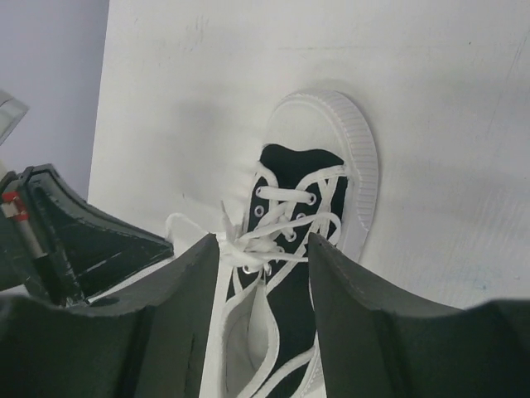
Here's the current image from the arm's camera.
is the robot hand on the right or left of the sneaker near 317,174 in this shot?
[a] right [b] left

b

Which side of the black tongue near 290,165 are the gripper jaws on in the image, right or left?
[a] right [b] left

b

